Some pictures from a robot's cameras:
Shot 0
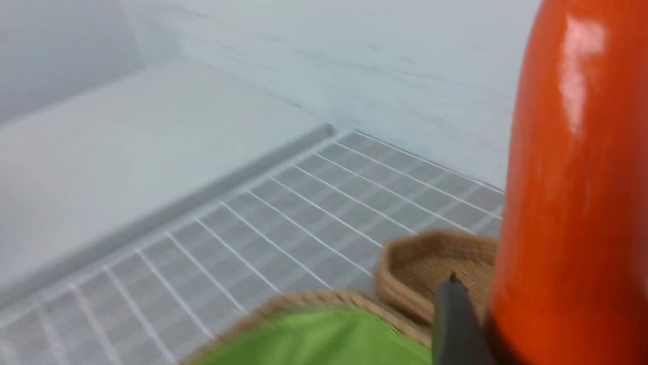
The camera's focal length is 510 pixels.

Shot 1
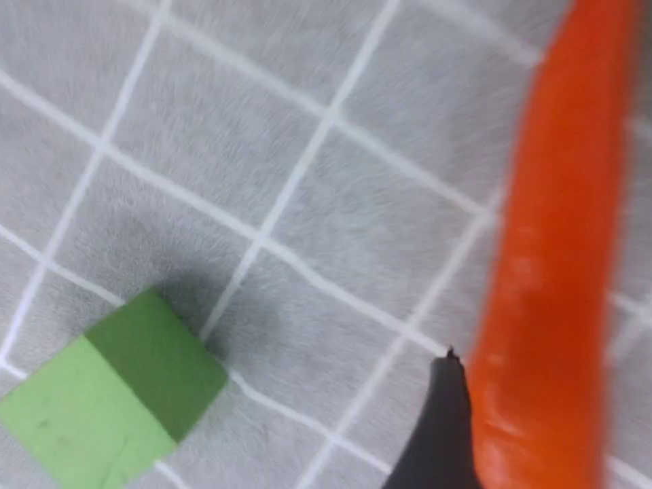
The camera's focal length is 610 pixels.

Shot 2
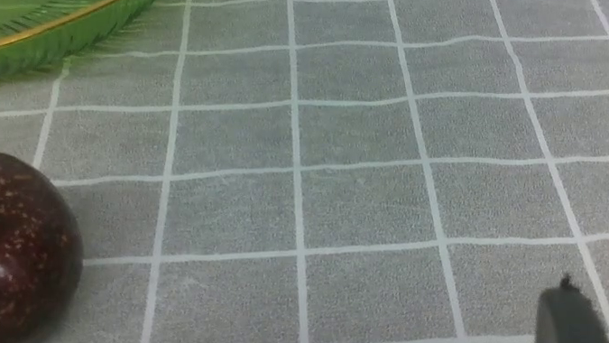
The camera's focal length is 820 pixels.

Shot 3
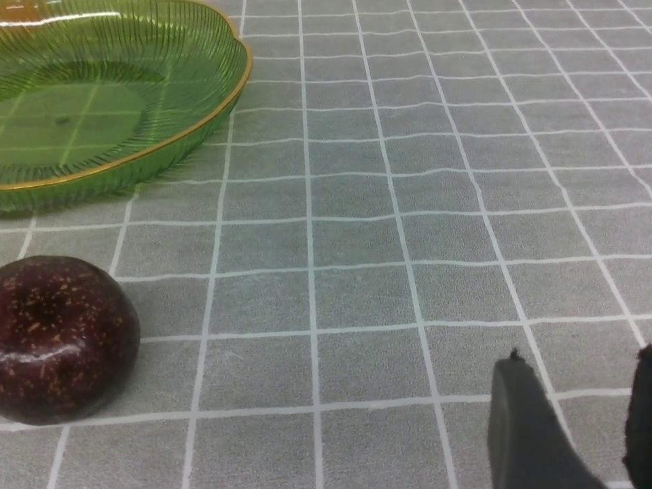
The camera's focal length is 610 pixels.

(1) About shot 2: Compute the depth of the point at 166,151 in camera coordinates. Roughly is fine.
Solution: Its depth is about 33 cm.
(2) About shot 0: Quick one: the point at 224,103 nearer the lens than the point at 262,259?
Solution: no
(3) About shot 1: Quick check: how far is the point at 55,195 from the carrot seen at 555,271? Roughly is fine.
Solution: Estimated: 15 cm.
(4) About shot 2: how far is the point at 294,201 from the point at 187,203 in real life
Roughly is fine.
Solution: roughly 4 cm
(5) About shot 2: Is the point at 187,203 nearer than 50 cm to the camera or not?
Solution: yes
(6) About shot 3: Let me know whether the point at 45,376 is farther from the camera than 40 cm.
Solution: no
